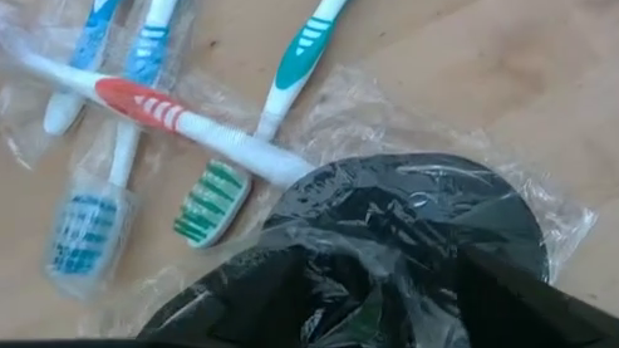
Seen from the camera, the point at (21,184) lies at a depth of 16 cm.
Of the pair the point at (20,318) and the point at (312,261), the one farther out is the point at (20,318).
Of the point at (349,250) and the point at (269,53), the shallower in depth is the point at (349,250).
Measured from the camera, the point at (167,37) is 17 cm away.
Looking through the camera, the point at (586,108) is about 15 cm away.
